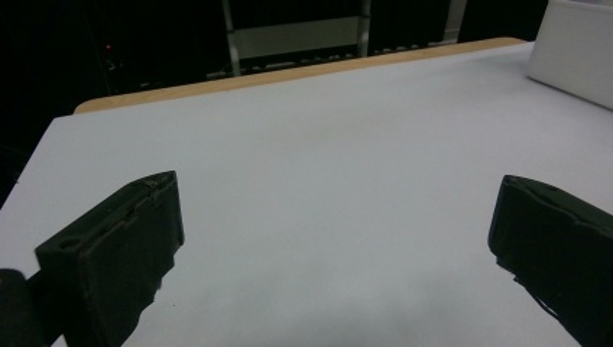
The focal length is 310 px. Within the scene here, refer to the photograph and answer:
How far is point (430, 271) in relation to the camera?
0.618 feet

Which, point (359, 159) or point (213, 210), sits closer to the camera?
point (213, 210)

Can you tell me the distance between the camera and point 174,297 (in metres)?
0.18

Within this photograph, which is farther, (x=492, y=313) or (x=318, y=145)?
(x=318, y=145)

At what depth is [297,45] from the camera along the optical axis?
173.9cm

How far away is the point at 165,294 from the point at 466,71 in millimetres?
459

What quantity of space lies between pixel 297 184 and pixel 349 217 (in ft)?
0.18

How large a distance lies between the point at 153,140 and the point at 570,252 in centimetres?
33.0

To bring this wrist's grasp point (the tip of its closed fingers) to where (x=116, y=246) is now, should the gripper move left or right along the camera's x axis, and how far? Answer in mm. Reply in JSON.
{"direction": "left", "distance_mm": 48}

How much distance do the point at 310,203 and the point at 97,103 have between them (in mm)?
372

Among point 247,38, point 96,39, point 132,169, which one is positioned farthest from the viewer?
point 247,38

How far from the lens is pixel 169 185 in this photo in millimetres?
83

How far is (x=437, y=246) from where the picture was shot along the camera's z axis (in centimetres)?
20.3

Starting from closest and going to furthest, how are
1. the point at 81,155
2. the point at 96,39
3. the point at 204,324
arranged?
the point at 204,324 → the point at 81,155 → the point at 96,39

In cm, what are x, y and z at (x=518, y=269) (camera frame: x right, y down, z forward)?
(5.5, 2.5, 8.1)

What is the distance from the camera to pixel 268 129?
0.33m

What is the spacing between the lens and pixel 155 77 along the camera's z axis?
1.81 metres

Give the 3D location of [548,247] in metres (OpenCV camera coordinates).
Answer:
(0.055, 0.017, 0.071)

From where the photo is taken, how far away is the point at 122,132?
0.33 m

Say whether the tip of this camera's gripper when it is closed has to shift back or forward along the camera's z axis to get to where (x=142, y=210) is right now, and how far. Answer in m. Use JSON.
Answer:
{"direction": "back", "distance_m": 0.041}

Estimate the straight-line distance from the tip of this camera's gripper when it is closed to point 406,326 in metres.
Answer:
0.10

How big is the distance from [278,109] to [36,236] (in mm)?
244

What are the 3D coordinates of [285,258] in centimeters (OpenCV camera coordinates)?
(-1.3, 5.3, 19.9)

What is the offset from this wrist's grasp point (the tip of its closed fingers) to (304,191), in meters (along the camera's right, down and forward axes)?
(-0.011, 0.006, 0.135)

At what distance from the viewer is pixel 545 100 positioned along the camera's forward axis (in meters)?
0.37

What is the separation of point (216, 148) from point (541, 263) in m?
0.27
